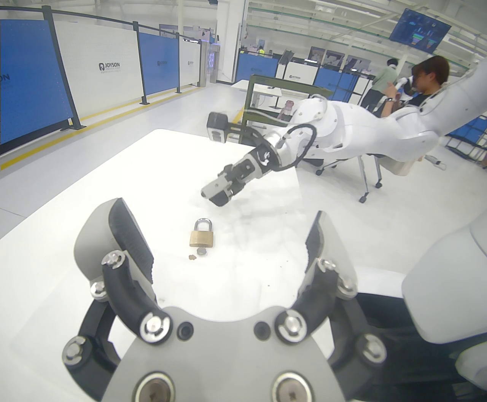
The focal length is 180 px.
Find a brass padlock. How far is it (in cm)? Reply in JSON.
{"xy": [200, 239], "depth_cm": 35.4}
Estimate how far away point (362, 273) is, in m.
0.66
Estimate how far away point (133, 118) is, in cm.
254.9
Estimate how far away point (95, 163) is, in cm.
162.3
